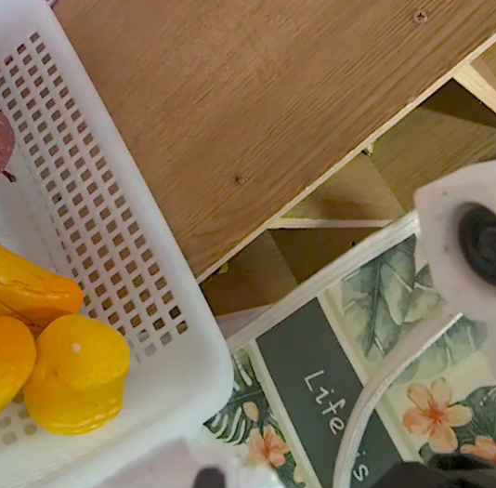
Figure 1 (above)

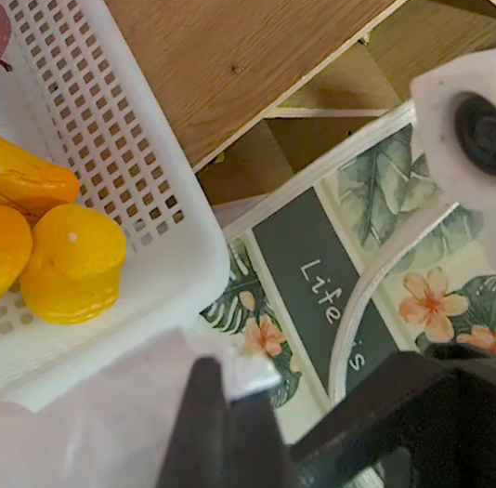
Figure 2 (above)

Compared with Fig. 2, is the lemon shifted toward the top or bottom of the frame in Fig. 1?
bottom
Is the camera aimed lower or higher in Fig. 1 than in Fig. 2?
higher
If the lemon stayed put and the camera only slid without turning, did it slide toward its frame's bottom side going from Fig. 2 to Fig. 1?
no
